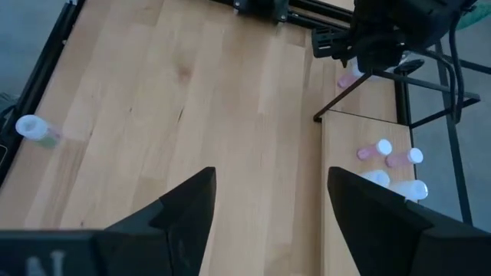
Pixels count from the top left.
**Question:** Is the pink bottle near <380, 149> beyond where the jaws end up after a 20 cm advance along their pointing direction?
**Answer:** Yep

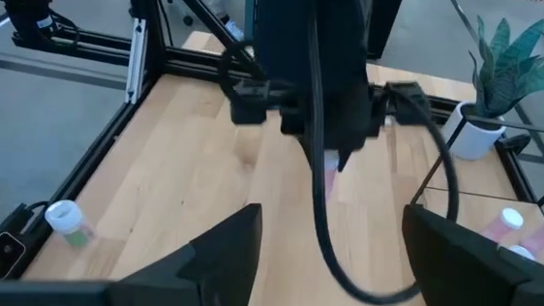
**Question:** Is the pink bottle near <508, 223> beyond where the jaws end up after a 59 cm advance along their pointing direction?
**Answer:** Nope

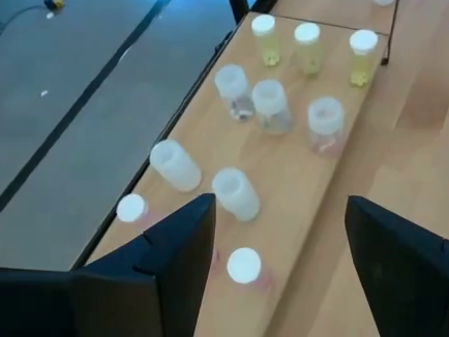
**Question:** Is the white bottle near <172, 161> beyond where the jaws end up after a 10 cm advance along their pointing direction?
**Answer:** Yep

